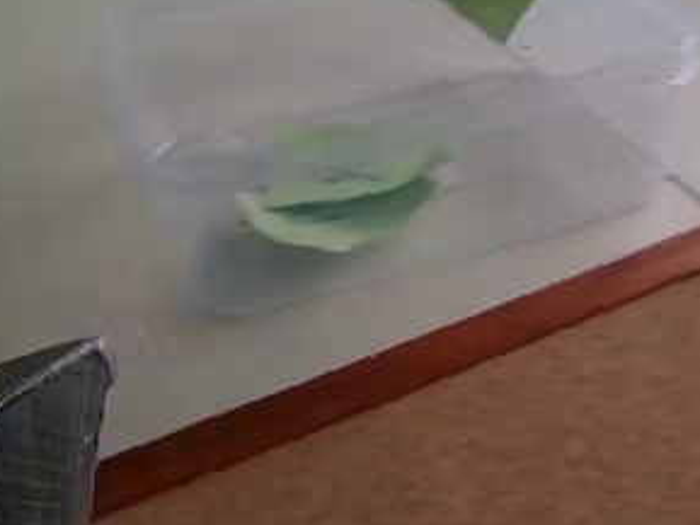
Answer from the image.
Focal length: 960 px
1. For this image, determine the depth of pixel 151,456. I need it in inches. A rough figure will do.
It's 10 inches away.
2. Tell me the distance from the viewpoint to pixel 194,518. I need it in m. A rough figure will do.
0.24 metres from the camera.
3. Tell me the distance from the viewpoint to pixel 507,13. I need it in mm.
About 327 millimetres from the camera.
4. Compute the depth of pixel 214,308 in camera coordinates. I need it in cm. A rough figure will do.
The camera is 31 centimetres from pixel 214,308.
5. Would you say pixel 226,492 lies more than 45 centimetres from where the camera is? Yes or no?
No
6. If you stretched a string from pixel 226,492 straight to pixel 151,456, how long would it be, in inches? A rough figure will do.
Roughly 1 inch in a straight line.
